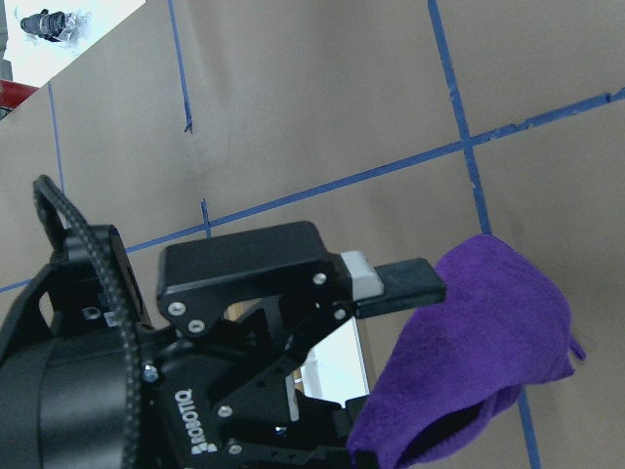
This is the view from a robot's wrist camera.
- Report the depth value at the spot at pixel x=214, y=409.
(a) 0.18 metres
(b) 0.28 metres
- a
- Report the depth value at the spot at pixel x=201, y=408.
(a) 0.37 metres
(b) 0.17 metres
- b
- Report the depth value at the spot at pixel x=427, y=281.
(a) 0.56 metres
(b) 0.32 metres
(c) 0.97 metres
(d) 0.18 metres
- d
- Report the depth value at the spot at pixel x=140, y=430.
(a) 0.16 metres
(b) 0.08 metres
- a
- Report the depth value at the spot at pixel x=584, y=25.
(a) 0.86 metres
(b) 0.41 metres
- b
- Report the depth value at the spot at pixel x=21, y=117.
(a) 0.24 metres
(b) 0.12 metres
(c) 1.03 metres
(d) 0.50 metres
- c
